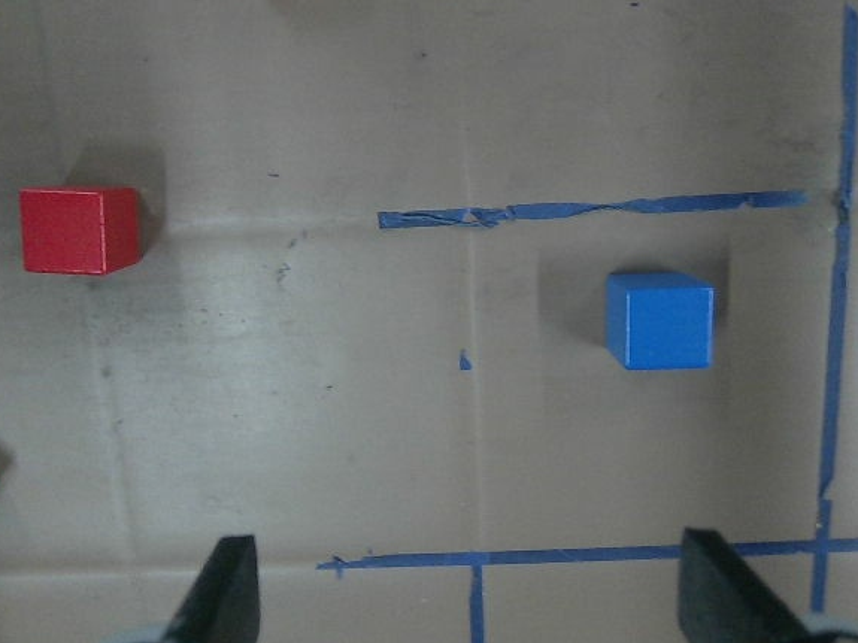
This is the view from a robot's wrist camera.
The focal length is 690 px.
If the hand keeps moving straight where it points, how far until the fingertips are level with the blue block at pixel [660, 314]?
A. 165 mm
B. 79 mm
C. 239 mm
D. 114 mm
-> C
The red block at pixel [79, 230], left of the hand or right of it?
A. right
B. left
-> B
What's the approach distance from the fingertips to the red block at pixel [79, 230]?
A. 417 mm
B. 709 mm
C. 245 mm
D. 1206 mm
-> C
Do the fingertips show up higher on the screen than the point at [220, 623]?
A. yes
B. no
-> A
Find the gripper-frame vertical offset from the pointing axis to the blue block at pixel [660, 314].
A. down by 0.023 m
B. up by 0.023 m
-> B
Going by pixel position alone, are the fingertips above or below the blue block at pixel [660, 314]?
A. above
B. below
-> B
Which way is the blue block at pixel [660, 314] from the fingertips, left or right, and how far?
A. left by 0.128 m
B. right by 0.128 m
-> B
